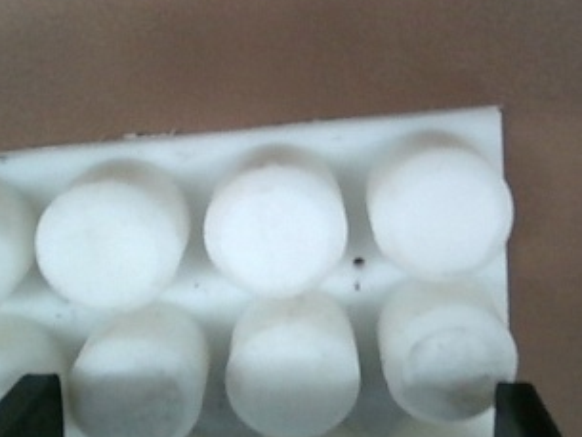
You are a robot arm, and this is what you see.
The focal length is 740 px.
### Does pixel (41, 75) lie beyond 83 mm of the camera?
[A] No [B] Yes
B

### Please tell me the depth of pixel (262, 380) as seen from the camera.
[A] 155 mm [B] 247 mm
A

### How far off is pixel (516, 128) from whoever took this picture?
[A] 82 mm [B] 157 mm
B

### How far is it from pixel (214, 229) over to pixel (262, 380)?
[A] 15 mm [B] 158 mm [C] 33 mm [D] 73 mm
C

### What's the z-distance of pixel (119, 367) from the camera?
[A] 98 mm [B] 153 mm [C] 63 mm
B

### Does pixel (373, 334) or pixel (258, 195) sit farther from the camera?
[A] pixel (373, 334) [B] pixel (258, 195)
A

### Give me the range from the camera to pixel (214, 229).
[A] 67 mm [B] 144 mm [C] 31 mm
B

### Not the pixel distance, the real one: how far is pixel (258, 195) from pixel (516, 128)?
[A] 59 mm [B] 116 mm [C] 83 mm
A

